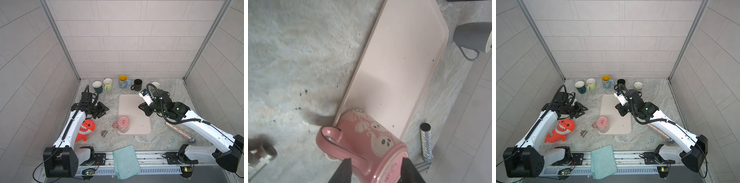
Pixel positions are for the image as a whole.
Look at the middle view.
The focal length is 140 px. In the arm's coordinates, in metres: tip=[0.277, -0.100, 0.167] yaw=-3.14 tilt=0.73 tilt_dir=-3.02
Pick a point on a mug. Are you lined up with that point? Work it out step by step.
Mug: at (371, 142)
Spot straight below the gripper: (303, 90)
Error right in the image ≈ 0.057 m
Error up in the image ≈ -0.067 m
Image right, in the arm's axes = (cos(yaw), sin(yaw)) = (cos(-3.14), sin(-3.14)) = (-1.000, -0.002)
Image up, in the arm's axes = (-sin(yaw), cos(yaw)) = (0.002, -1.000)
Move = error right × image right + error up × image up = 0.057 × (-1.000, -0.002) + (-0.067) × (0.002, -1.000) = (-0.057, 0.067) m
New position = tip + move = (0.277, -0.100) + (-0.057, 0.067) = (0.220, -0.033) m
Distance to move = √((-0.057)² + 0.067²) = 0.088 m
Lined up (within 0.02 m)? 0.088 ≥ 0.02, so no
